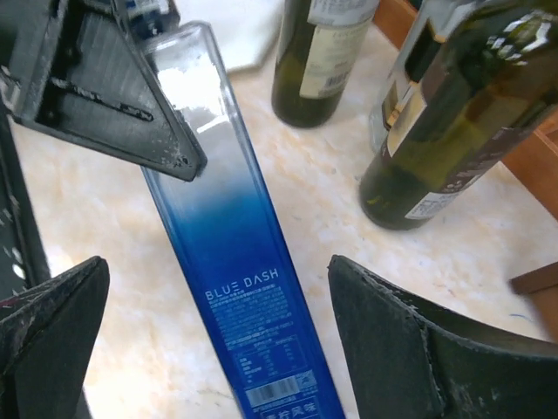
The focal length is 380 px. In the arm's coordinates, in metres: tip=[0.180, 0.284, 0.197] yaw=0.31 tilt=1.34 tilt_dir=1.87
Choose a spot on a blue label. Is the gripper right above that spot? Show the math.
Blue label: at (216, 211)
Spot straight below the gripper: (214, 303)
Offset right in the picture ≈ -0.001 m
Offset up in the picture ≈ 0.042 m
Picture right, in the arm's axes = (cos(yaw), sin(yaw)) = (cos(0.31), sin(0.31)) = (0.952, 0.305)
Picture up, in the arm's axes = (-sin(yaw), cos(yaw)) = (-0.305, 0.952)
Move = offset right · picture right + offset up · picture up = -0.001 · (0.952, 0.305) + 0.042 · (-0.305, 0.952) = (-0.014, 0.040) m
Goal = tip + move = (0.180, 0.284) + (-0.014, 0.040) = (0.166, 0.324) m
Distance to move = √((-0.014)² + 0.040²) = 0.042 m
Lined up (within 0.02 m)? 0.042 ≥ 0.02, so no
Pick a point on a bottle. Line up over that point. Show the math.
Bottle: at (514, 58)
Spot straight below the gripper: (214, 303)
Offset right in the picture ≈ 0.150 m
Offset up in the picture ≈ 0.107 m
Picture right, in the arm's axes = (cos(yaw), sin(yaw)) = (cos(0.31), sin(0.31)) = (0.952, 0.305)
Picture up, in the arm's axes = (-sin(yaw), cos(yaw)) = (-0.305, 0.952)
Move = offset right · picture right + offset up · picture up = 0.150 · (0.952, 0.305) + 0.107 · (-0.305, 0.952) = (0.110, 0.148) m
Goal = tip + move = (0.180, 0.284) + (0.110, 0.148) = (0.290, 0.432) m
Distance to move = √(0.110² + 0.148²) = 0.184 m
Already lined up (within 0.02 m)? 0.184 ≥ 0.02, so no
